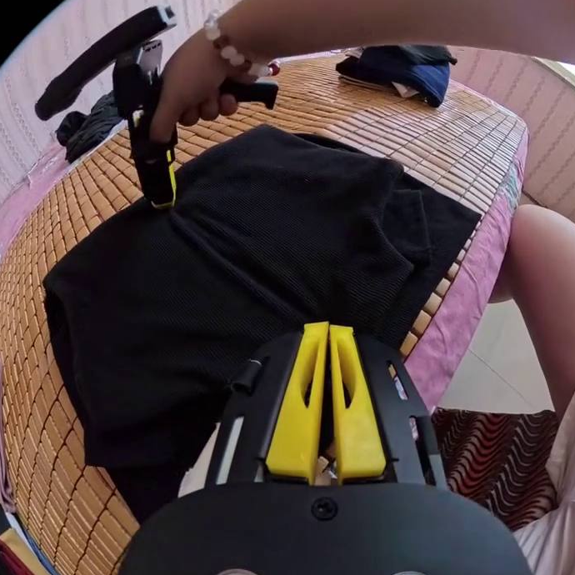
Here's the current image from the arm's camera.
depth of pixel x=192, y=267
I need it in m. 0.236
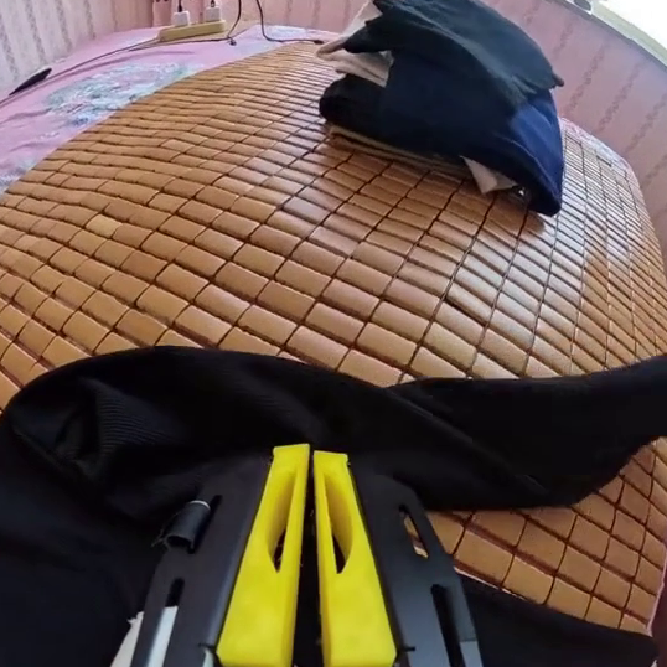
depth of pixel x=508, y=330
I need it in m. 0.294
